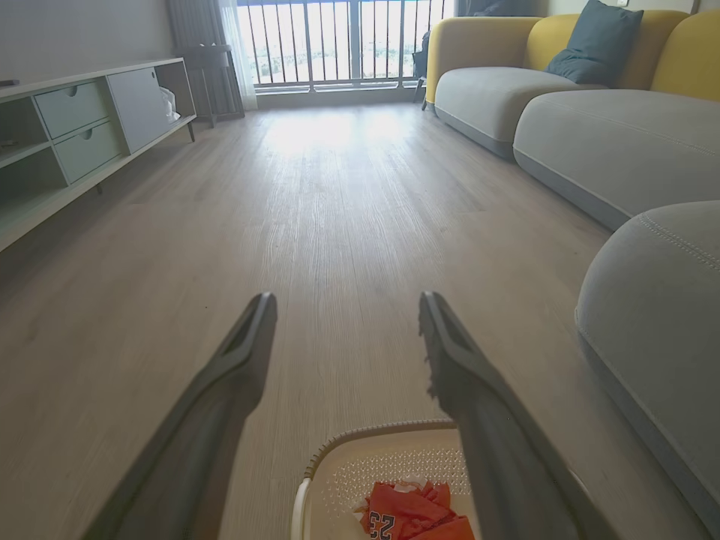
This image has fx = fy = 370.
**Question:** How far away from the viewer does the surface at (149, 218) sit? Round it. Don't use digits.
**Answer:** One hundred thirty-nine centimetres.

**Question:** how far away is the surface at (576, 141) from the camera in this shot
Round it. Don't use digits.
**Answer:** One hundred nineteen centimetres.

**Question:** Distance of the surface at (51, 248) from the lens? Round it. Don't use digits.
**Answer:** One hundred twenty-two centimetres.

